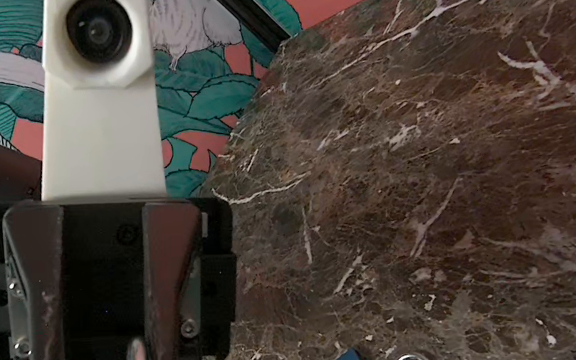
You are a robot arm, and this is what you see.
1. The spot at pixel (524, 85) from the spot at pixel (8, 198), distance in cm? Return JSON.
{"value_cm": 40.3}
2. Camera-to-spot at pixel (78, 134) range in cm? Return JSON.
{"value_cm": 16.7}
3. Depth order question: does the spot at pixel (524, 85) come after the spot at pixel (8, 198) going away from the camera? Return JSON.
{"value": true}
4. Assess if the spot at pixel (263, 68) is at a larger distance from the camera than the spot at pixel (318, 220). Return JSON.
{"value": true}
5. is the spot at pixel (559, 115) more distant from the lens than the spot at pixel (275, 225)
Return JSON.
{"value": false}
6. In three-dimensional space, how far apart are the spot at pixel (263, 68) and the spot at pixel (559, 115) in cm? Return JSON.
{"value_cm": 62.0}
